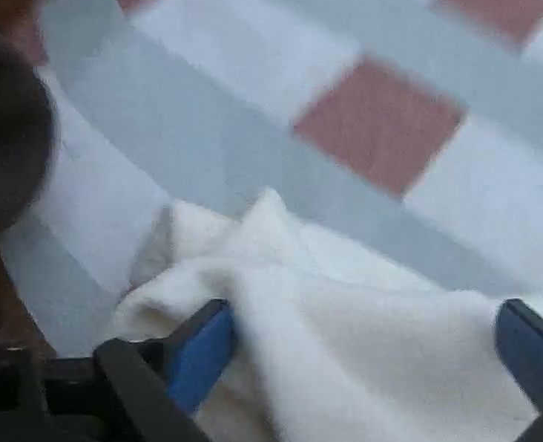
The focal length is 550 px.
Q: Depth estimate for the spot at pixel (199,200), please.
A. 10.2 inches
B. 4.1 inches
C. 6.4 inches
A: A. 10.2 inches
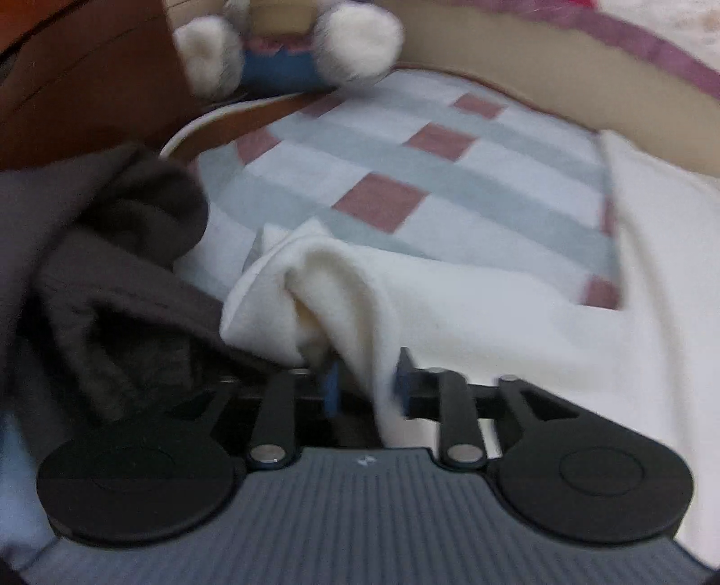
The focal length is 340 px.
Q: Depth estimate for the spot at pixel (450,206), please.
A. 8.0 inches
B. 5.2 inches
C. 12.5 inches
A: C. 12.5 inches
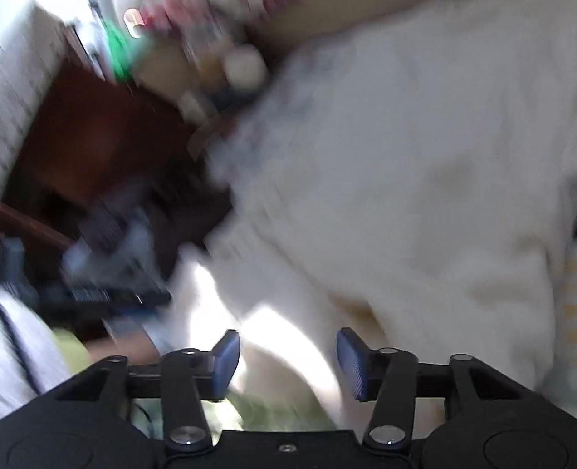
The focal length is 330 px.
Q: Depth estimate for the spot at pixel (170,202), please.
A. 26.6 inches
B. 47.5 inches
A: A. 26.6 inches
